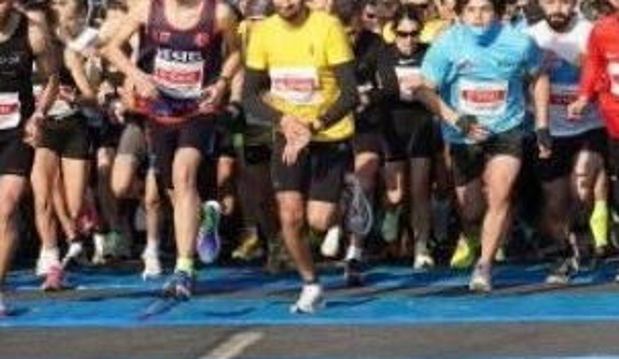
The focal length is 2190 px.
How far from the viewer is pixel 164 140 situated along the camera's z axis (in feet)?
41.3

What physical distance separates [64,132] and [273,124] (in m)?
1.71

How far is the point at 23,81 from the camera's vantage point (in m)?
12.3

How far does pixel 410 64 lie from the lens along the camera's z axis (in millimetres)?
14794

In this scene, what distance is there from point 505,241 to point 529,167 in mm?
574

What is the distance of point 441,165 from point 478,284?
2203mm

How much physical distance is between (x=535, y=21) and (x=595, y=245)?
1.89m

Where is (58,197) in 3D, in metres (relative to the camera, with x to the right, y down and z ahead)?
(-1.70, 0.13, 14.88)

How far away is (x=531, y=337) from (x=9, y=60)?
344cm

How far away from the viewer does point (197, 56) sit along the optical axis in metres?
12.5

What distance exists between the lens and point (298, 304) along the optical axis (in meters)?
12.3

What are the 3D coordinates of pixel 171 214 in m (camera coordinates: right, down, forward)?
(-0.98, 0.25, 15.47)

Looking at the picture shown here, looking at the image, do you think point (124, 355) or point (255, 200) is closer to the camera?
point (124, 355)

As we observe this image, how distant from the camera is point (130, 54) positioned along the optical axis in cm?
1413

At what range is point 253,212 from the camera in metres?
15.1

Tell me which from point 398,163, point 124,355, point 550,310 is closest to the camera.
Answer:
point 124,355

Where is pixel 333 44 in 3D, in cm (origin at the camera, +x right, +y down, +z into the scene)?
(13, -76, 1230)

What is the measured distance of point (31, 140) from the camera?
480 inches

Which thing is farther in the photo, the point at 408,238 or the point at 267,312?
the point at 408,238

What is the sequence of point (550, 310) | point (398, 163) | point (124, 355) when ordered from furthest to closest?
point (398, 163)
point (550, 310)
point (124, 355)

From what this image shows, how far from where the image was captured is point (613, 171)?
46.1 feet

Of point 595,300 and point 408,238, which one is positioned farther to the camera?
point 408,238

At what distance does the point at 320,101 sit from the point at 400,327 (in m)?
1.56
